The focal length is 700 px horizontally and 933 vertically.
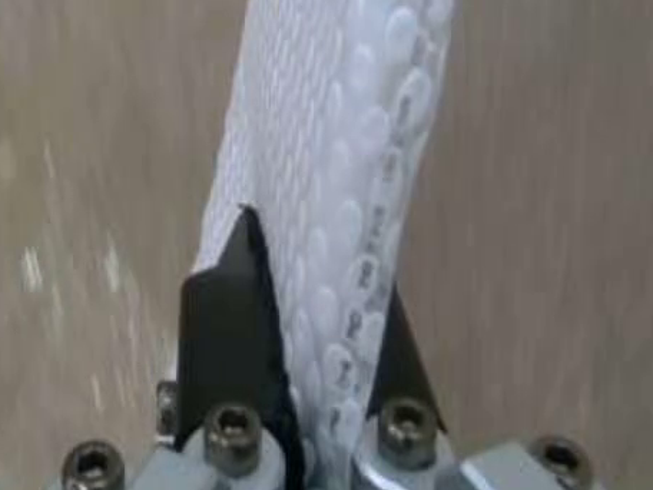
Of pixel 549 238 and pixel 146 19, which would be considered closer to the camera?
pixel 549 238

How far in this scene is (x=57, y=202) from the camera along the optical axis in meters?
0.260

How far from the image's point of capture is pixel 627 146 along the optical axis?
186 mm

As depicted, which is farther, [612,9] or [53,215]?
[53,215]

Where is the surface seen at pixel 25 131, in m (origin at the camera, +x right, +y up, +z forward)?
(-0.125, 0.036, 0.275)

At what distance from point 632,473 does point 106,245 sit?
0.171 meters

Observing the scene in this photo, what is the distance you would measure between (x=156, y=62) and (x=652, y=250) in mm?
166

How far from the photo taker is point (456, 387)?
0.191m

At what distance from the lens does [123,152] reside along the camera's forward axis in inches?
9.89

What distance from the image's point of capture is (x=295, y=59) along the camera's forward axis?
11.7 cm

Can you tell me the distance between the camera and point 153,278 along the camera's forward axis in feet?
0.772

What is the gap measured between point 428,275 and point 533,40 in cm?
5.5

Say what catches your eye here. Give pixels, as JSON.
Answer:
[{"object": "dotted sole", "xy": [355, 72]}]

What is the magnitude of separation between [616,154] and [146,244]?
0.145 meters

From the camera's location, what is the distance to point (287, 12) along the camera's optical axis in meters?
0.130

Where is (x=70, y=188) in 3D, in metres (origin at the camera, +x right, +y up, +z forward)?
(-0.099, 0.017, 0.259)

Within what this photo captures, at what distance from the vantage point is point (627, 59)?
19.0 centimetres
